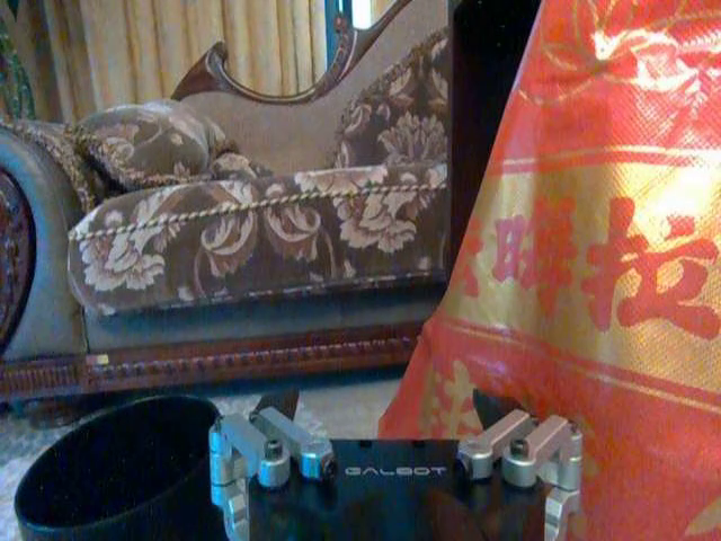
<question>I want to know how far the surface at [301, 49] is from the camera.
[A] 225.5 cm
[B] 46.9 cm
[C] 133.6 cm
[D] 79.2 cm</question>
<answer>[A] 225.5 cm</answer>
<question>Which is the far one, the surface at [562, 329] or the surface at [106, 377]?
[A] the surface at [562, 329]
[B] the surface at [106, 377]</question>
<answer>[B] the surface at [106, 377]</answer>
<question>Which sits further from the lens, the surface at [633, 158] or the surface at [332, 138]?
[A] the surface at [633, 158]
[B] the surface at [332, 138]</question>
<answer>[B] the surface at [332, 138]</answer>
